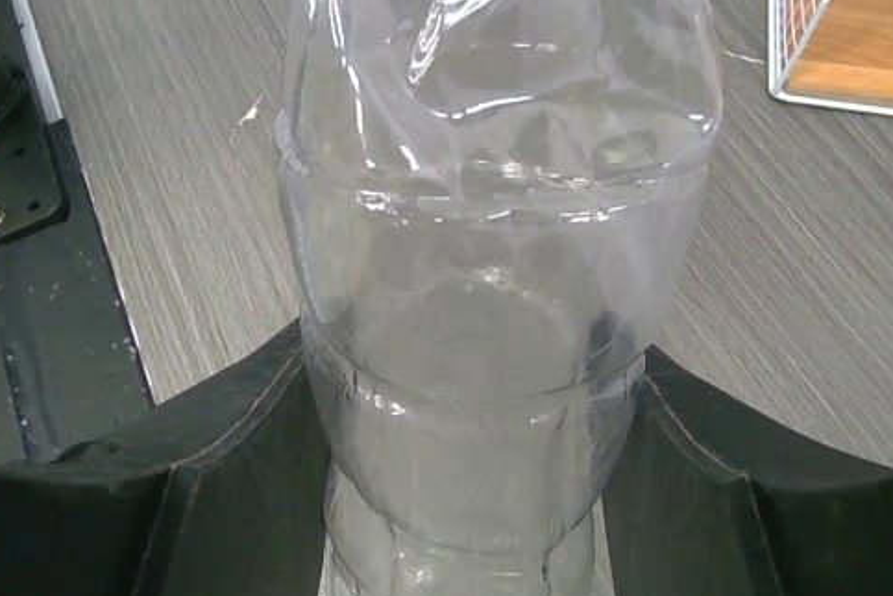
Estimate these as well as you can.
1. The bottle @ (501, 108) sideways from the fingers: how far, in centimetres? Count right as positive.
0.5
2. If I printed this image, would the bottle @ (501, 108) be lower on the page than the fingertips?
no
